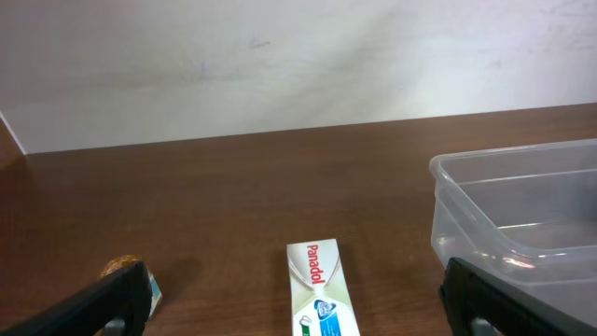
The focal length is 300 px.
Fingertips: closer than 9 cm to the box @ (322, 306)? no
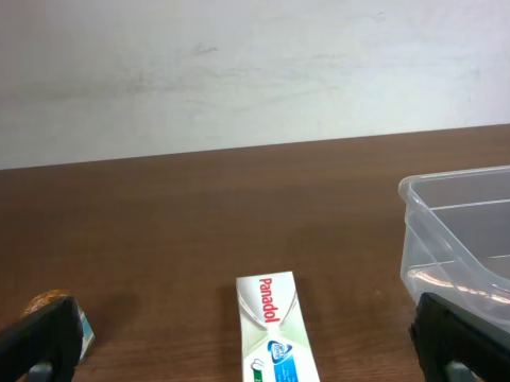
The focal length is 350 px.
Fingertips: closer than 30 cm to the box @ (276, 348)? yes
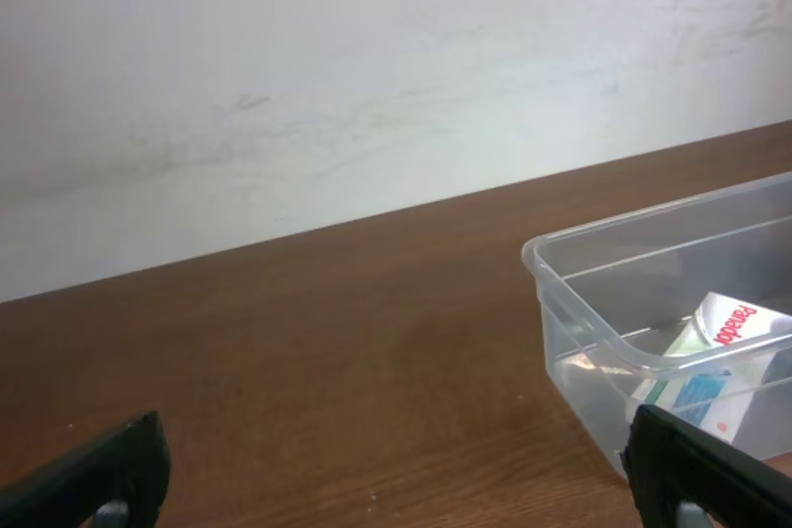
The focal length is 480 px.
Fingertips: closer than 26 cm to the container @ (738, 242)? no
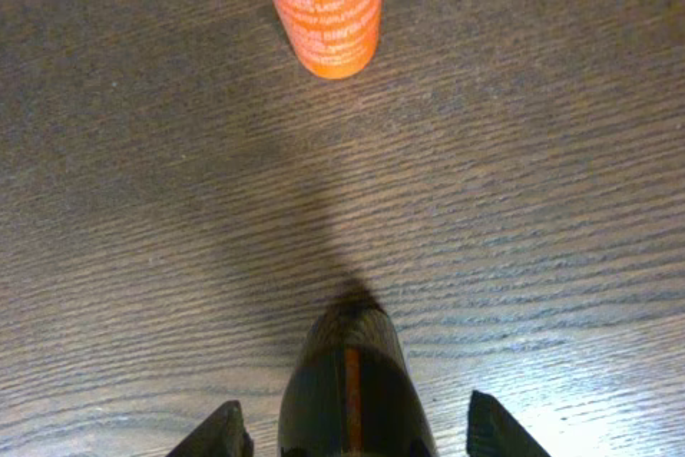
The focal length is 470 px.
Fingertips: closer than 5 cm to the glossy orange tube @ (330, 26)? no
